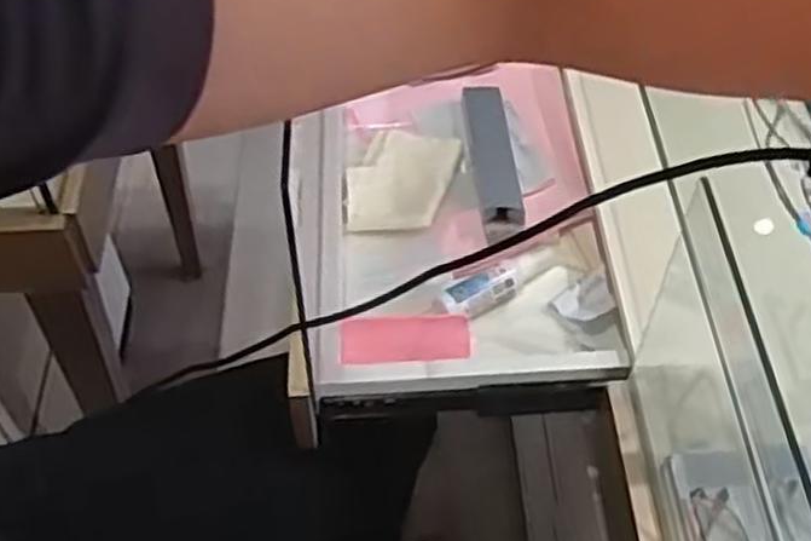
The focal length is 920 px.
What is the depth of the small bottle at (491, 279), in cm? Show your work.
Edge pixels: (442, 308), (555, 252)
True size ≈ 10.6 cm
Size in pixels = √((555 - 442)² + (308 - 252)²) = 126 px
Depth = focal length · true size / size in pixels = 920 · 10.6 / 126 = 77.4 cm
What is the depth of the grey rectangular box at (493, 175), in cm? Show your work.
Edge pixels: (476, 86), (508, 237)
True size ≈ 14.3 cm
Size in pixels = √((508 - 476)² + (237 - 86)²) = 154 px
Depth = focal length · true size / size in pixels = 920 · 14.3 / 154 = 85.4 cm
